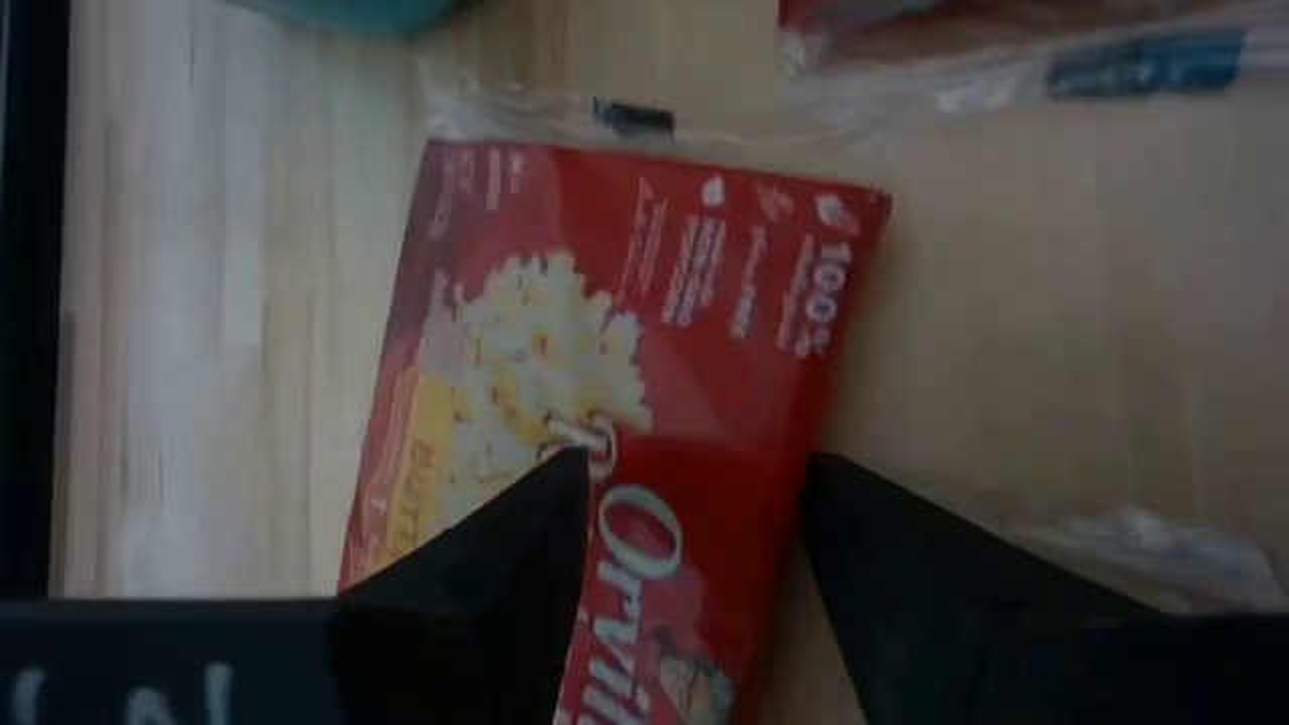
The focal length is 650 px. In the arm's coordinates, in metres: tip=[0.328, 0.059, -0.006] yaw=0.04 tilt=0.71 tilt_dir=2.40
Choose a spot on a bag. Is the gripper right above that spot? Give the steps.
Bag: pixel (603, 464)
Spot straight below the gripper: (709, 482)
Error right in the image ~ -0.013 m
Error up in the image ~ 0.003 m
Image right, in the arm's axes = (cos(yaw), sin(yaw)) = (cos(0.04), sin(0.04)) = (0.999, 0.040)
Image up, in the arm's axes = (-sin(yaw), cos(yaw)) = (-0.040, 0.999)
Move = error right * image right + error up * image up = -0.013 * (0.999, 0.040) + 0.003 * (-0.040, 0.999) = (-0.013, 0.002) m
Goal = tip + move = (0.328, 0.059) + (-0.013, 0.002) = (0.315, 0.061) m
Length of the move = sqrt((-0.013)**2 + 0.002**2) = 0.013 m
Lined up (within 0.02 m)? 0.013 < 0.02, so yes
